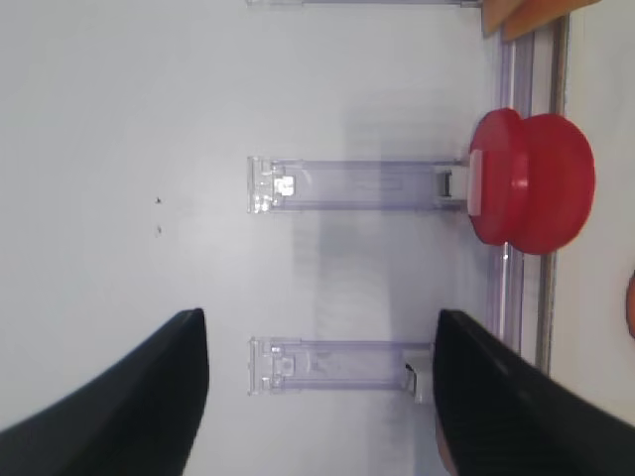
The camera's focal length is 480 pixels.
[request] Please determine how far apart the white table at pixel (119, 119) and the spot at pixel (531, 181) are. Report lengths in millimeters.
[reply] 261 mm
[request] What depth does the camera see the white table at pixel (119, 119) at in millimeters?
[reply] 329 mm
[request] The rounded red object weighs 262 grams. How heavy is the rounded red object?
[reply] It weighs 262 grams.
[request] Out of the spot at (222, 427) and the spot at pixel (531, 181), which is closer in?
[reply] the spot at pixel (531, 181)
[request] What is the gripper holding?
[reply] The gripper doesn't appear to be holding anything.
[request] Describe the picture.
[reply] Two dark gripper fingers reach over a white surface with clear plastic rails and a rounded red object at the right.
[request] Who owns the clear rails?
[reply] Can't tell from the photo.
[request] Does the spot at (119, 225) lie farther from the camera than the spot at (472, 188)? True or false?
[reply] true
